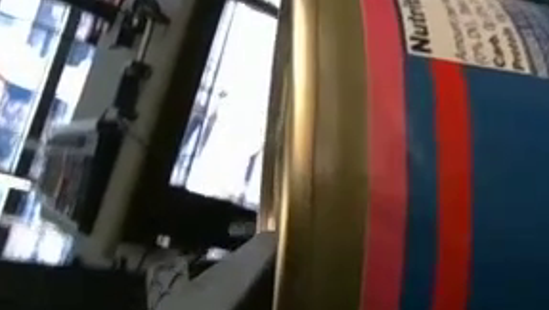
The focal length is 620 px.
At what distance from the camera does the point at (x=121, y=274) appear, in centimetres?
48.8 centimetres, roughly.
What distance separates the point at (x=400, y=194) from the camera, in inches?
Roughly 2.6 inches from the viewpoint.
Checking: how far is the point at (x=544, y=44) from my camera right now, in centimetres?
Depth: 7.9 centimetres.
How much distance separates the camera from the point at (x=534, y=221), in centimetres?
About 6.6 centimetres.
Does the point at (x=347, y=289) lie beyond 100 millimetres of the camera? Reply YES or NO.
NO
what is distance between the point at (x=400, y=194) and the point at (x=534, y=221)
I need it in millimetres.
Estimated: 16 millimetres.
